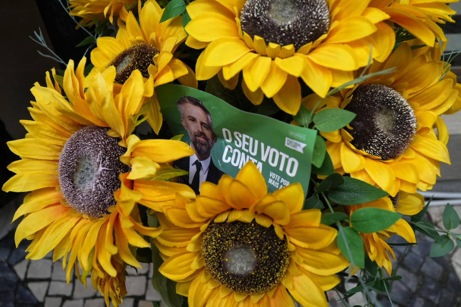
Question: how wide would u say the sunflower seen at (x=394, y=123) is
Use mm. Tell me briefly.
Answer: Side to side, the width of the sunflower seen at (x=394, y=123) is about 192mm.

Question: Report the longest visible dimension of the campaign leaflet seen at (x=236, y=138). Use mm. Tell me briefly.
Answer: End to end, the campaign leaflet seen at (x=236, y=138) spans about 196mm.

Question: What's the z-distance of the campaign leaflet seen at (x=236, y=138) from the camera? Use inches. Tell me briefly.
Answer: Seen from the camera, the campaign leaflet seen at (x=236, y=138) lies at a depth of 25.6in.

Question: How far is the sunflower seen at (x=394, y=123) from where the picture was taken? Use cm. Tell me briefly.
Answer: From the viewpoint of this photo, the sunflower seen at (x=394, y=123) is 67.8cm away.

